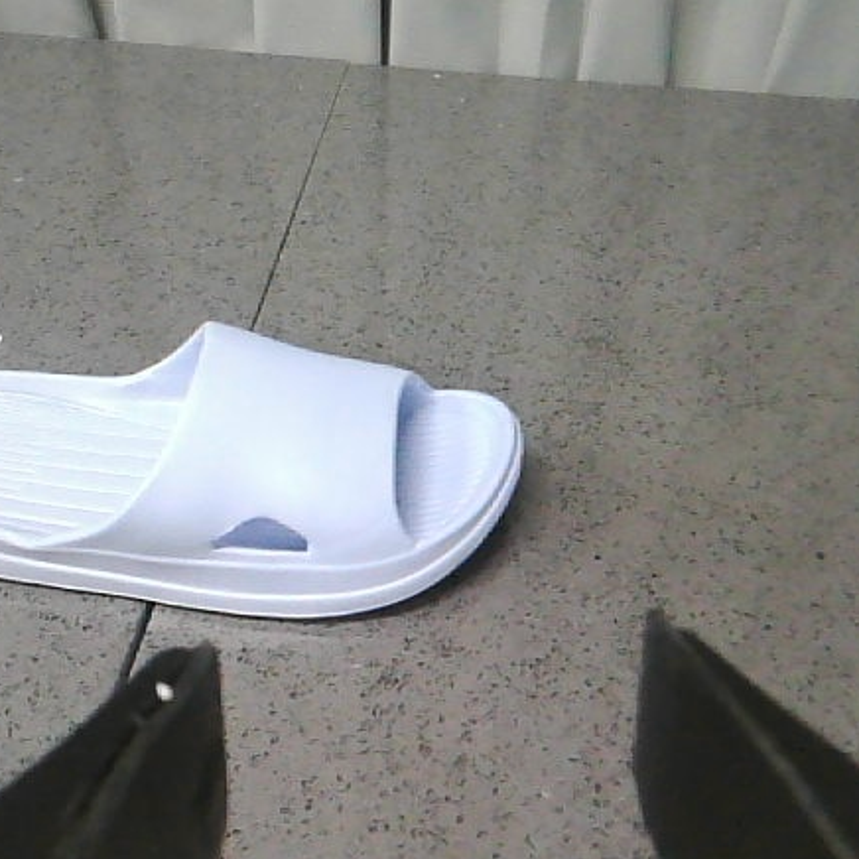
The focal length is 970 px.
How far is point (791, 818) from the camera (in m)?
0.075
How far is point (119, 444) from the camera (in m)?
0.358
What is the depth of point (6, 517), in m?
0.331
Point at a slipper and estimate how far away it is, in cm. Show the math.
Location: (263, 477)
Edge pixels: (165, 601), (207, 324)
Size in pixels = √((207 − 165)² + (601 − 324)²) = 280 px
True size ≈ 9.9 cm
Distance = focal length × true size / size in pixels = 970 × 9.9 / 280 = 34.3 cm
